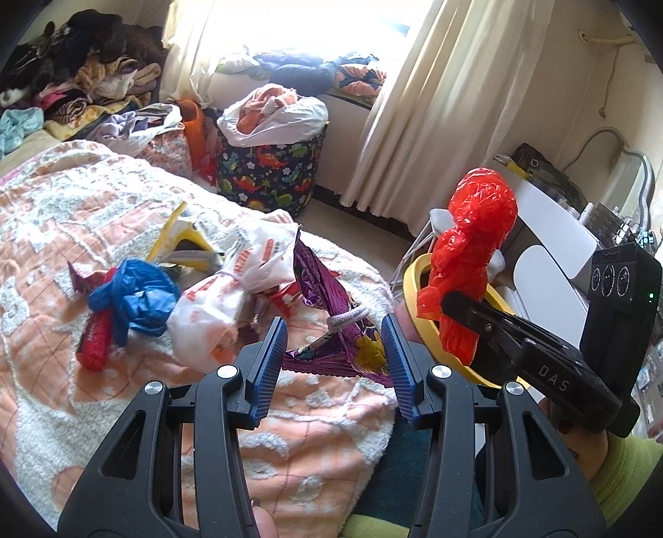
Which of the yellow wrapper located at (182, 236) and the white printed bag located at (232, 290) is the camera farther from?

yellow wrapper

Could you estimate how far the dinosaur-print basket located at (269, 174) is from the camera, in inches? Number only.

42.3

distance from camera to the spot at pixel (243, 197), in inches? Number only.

46.4

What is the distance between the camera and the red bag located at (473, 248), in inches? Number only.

6.3

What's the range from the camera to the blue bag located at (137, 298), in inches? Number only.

6.0

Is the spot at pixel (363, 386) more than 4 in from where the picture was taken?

yes

